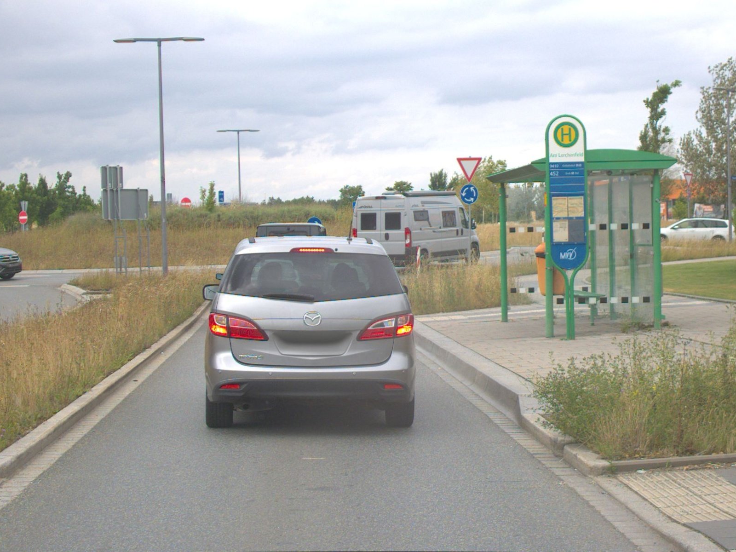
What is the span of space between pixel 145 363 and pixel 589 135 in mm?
6523

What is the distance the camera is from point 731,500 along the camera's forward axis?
29.8ft

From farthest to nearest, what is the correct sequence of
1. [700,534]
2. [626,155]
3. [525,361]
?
[626,155], [525,361], [700,534]

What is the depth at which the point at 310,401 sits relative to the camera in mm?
12109

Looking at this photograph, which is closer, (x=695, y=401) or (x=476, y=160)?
(x=695, y=401)

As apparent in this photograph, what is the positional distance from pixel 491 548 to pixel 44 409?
22.1 feet

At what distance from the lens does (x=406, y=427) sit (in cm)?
1248

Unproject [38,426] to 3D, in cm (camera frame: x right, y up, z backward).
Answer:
(-254, -115, -1214)

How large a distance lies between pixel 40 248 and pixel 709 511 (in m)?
54.7

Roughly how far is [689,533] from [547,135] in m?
13.1

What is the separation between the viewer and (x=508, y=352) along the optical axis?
19802 mm

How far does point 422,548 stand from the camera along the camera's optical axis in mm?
7960

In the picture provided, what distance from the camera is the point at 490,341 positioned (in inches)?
866

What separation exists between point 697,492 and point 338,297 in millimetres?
3792

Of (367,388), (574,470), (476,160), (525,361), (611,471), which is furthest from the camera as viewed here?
(476,160)

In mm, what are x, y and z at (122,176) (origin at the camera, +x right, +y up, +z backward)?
(-7056, 2847, -45256)

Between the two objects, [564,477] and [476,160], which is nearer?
[564,477]

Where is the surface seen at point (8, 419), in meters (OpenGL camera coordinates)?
(-2.67, -1.06, -11.75)

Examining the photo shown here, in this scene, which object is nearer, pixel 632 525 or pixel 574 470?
pixel 632 525

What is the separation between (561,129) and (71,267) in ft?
123

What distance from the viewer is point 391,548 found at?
7.96 metres

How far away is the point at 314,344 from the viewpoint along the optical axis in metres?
12.3

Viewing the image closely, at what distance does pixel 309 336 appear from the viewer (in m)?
12.2
